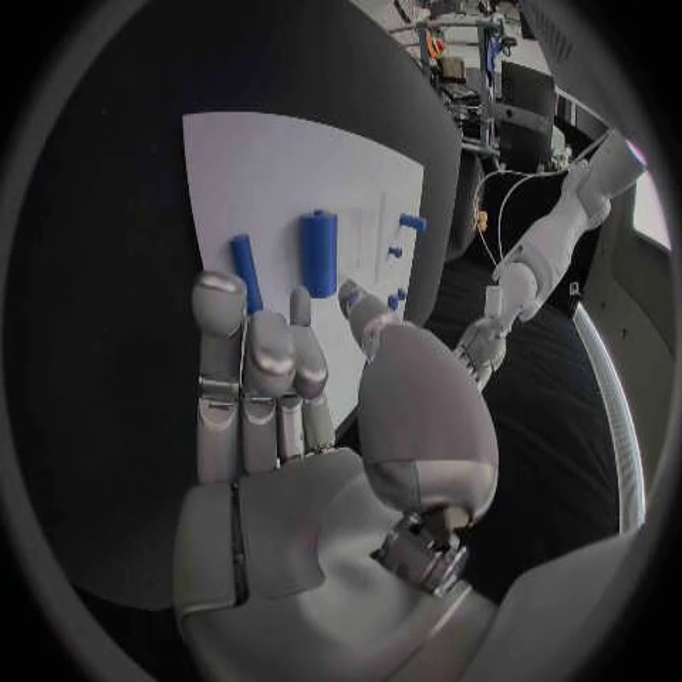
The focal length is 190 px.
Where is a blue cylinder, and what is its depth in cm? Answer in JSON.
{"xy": [318, 230], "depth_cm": 14.2}
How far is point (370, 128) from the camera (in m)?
0.17
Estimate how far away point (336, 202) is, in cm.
17.8
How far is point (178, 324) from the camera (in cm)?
11.1
